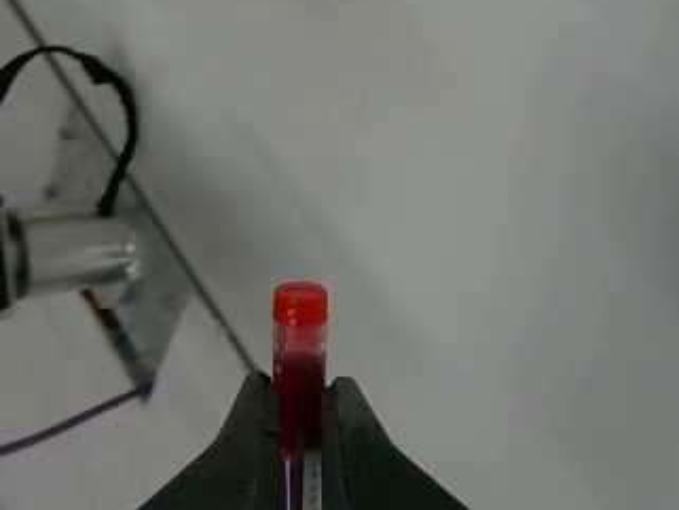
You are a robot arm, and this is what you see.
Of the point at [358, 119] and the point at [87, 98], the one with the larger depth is the point at [87, 98].
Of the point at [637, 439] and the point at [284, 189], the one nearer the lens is the point at [637, 439].
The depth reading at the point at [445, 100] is 0.373 m.
